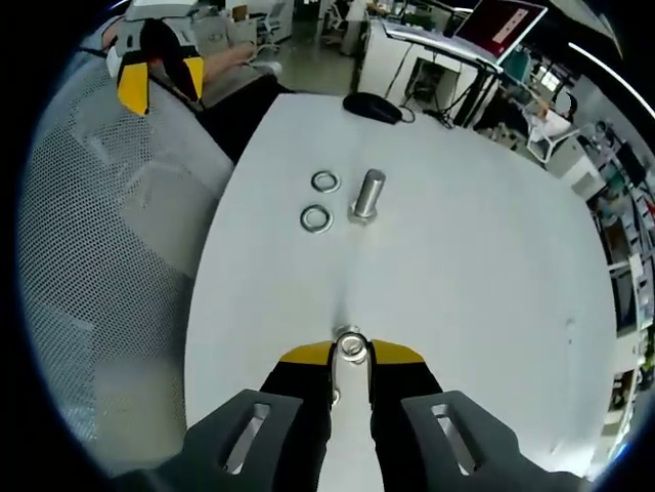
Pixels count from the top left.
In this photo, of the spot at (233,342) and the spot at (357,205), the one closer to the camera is the spot at (233,342).
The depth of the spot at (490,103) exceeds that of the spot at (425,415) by one thousand three hundred thirteen millimetres.
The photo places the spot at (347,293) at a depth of two hundred eight millimetres.
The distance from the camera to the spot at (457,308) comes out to two hundred fifteen millimetres.
